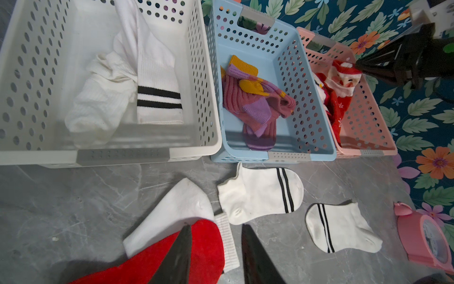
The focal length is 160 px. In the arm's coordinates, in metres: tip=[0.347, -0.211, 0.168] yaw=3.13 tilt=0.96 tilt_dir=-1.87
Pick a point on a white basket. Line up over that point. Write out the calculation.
White basket: pixel (59, 32)
Spot straight below the gripper: (178, 226)
Error right in the image ~ -0.196 m
Error up in the image ~ 0.233 m
Image right, in the arm's axes = (cos(yaw), sin(yaw)) = (cos(3.13), sin(3.13)) = (-1.000, 0.012)
Image up, in the arm's axes = (-sin(yaw), cos(yaw)) = (-0.012, -1.000)
Move = error right * image right + error up * image up = -0.196 * (-1.000, 0.012) + 0.233 * (-0.012, -1.000) = (0.193, -0.235) m
Target = tip + move = (0.347, -0.211) + (0.193, -0.235) = (0.540, -0.446) m
Length of the move = sqrt(0.193**2 + (-0.235)**2) = 0.304 m
Already lined up (within 0.02 m)? 0.304 >= 0.02, so no
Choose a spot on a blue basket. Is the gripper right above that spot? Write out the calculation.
Blue basket: pixel (273, 51)
Spot straight below the gripper: (178, 226)
Error right in the image ~ 0.194 m
Error up in the image ~ 0.374 m
Image right, in the arm's axes = (cos(yaw), sin(yaw)) = (cos(3.13), sin(3.13)) = (-1.000, 0.012)
Image up, in the arm's axes = (-sin(yaw), cos(yaw)) = (-0.012, -1.000)
Move = error right * image right + error up * image up = 0.194 * (-1.000, 0.012) + 0.374 * (-0.012, -1.000) = (-0.198, -0.372) m
Target = tip + move = (0.347, -0.211) + (-0.198, -0.372) = (0.149, -0.583) m
Length of the move = sqrt((-0.198)**2 + (-0.372)**2) = 0.421 m
Lined up (within 0.02 m)? 0.421 >= 0.02, so no
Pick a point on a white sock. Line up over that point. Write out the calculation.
White sock: pixel (339, 229)
Spot straight below the gripper: (178, 226)
Error right in the image ~ 0.328 m
Error up in the image ~ -0.009 m
Image right, in the arm's axes = (cos(yaw), sin(yaw)) = (cos(3.13), sin(3.13)) = (-1.000, 0.012)
Image up, in the arm's axes = (-sin(yaw), cos(yaw)) = (-0.012, -1.000)
Move = error right * image right + error up * image up = 0.328 * (-1.000, 0.012) + (-0.009) * (-0.012, -1.000) = (-0.328, 0.013) m
Target = tip + move = (0.347, -0.211) + (-0.328, 0.013) = (0.019, -0.198) m
Length of the move = sqrt((-0.328)**2 + 0.013**2) = 0.328 m
Already lined up (within 0.02 m)? 0.328 >= 0.02, so no
